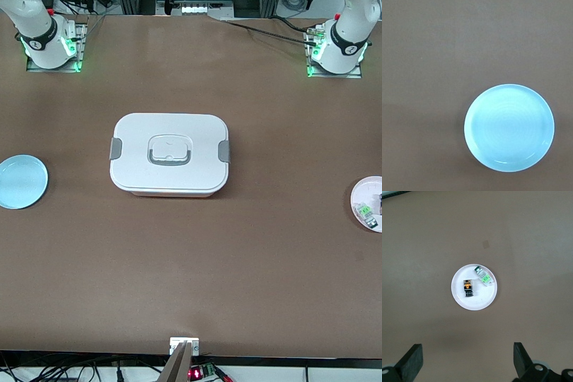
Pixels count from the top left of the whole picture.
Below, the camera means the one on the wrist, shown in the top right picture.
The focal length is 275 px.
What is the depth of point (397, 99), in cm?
56.6
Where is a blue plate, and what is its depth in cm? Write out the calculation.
Position in the image: (510, 128)
Edges: (464, 128), (554, 128)
Span in pixels = 554 - 464 = 90 px
Physical span ≈ 18.6 cm
Distance from the camera = focal length * physical span / span in pixels = 275 * 18.6 / 90 = 56.8 cm
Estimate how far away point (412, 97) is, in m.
0.57
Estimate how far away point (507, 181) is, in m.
0.61
